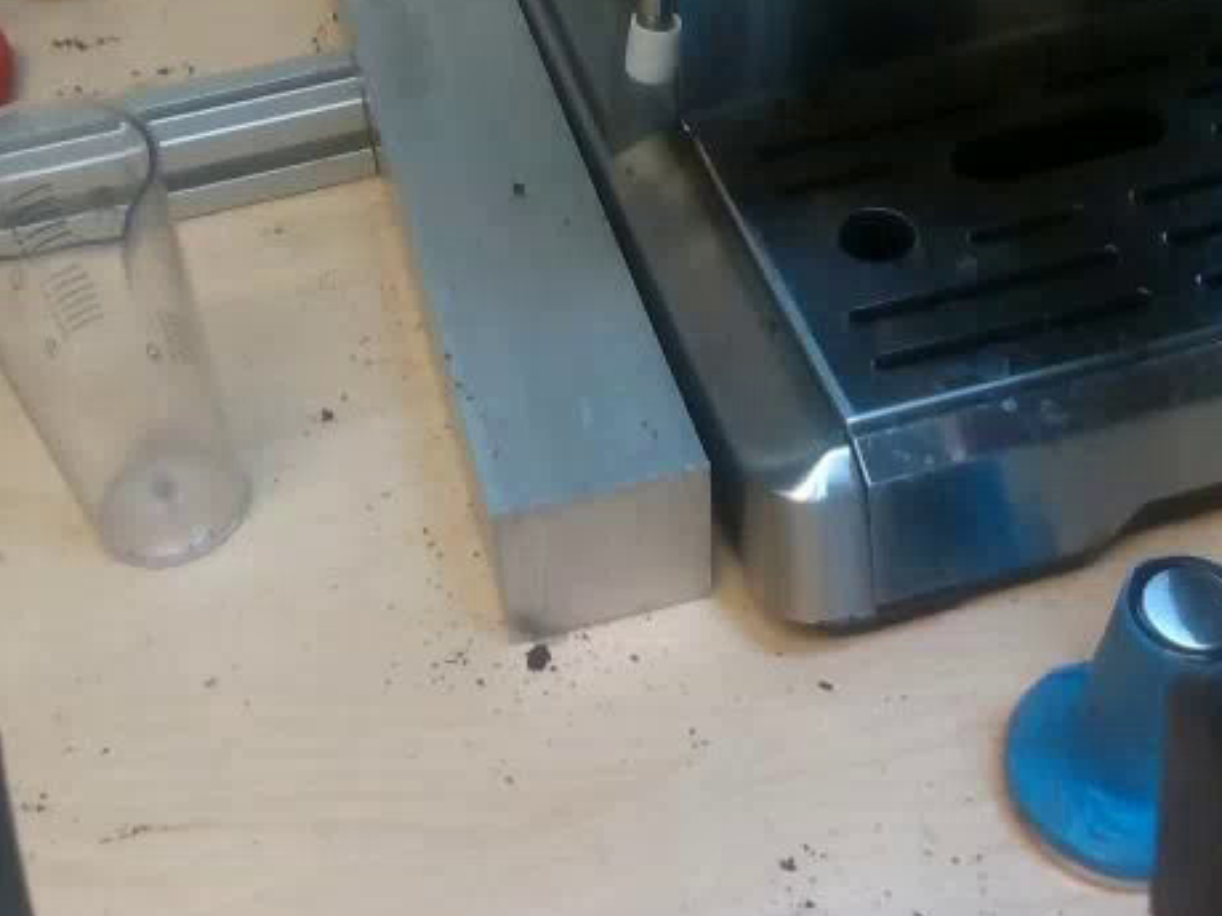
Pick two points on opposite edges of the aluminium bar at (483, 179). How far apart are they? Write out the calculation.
True size: about 5.0 cm
Endpoints: (397, 203), (579, 153)
Apparent size = sqrt((579 - 397)^2 + (203 - 153)^2) = 189 px
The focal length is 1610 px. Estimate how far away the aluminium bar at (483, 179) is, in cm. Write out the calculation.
Depth = focal length * true size / apparent size = 1610 * 5.0 / 189 = 42.6 cm
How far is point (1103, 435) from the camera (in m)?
0.354
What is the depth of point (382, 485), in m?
0.429
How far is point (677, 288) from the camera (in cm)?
39.4
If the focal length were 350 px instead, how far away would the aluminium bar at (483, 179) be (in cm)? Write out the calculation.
Depth = focal length * true size / apparent size = 350 * 5.0 / 189 = 9.3 cm
